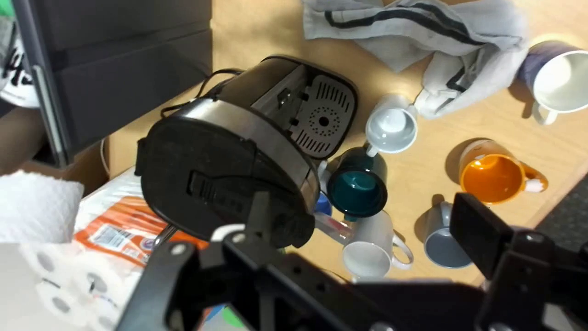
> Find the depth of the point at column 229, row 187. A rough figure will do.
35 centimeters
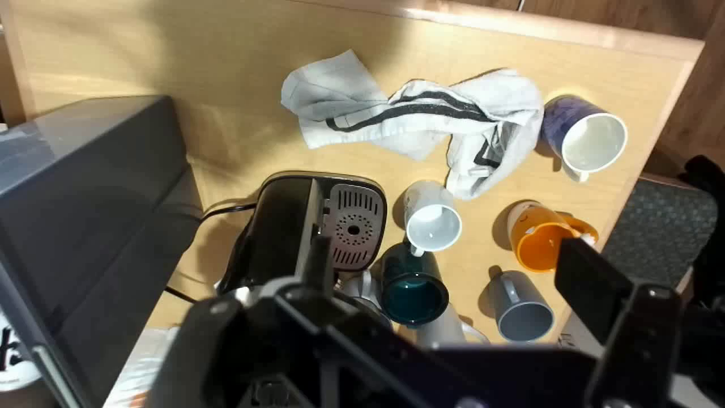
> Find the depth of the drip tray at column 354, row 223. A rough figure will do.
62 centimeters
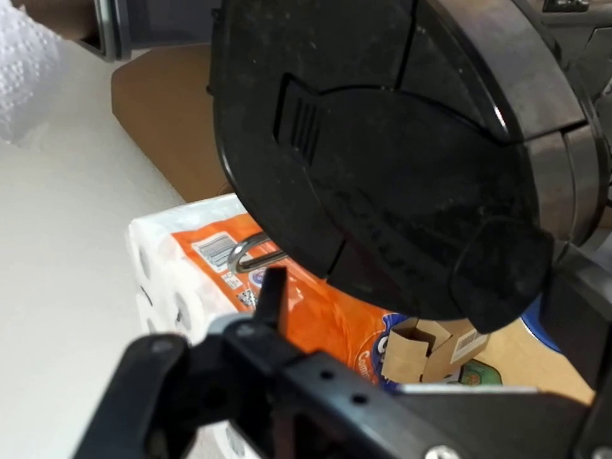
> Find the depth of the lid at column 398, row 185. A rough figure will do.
18 centimeters
